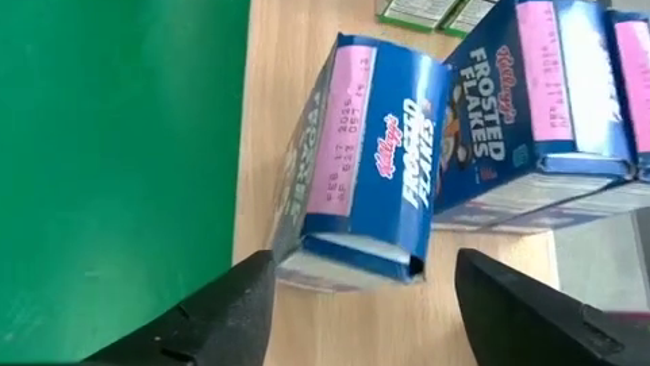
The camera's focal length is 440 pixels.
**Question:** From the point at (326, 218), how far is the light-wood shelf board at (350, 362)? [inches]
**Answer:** 5.5 inches

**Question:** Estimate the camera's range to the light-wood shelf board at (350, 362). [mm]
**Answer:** 228 millimeters

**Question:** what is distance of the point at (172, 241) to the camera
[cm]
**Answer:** 26.7 centimeters

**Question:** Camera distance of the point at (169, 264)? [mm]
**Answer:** 263 millimeters

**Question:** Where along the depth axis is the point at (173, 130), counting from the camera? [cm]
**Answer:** 28.7 centimeters

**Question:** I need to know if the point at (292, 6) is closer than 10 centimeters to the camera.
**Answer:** No

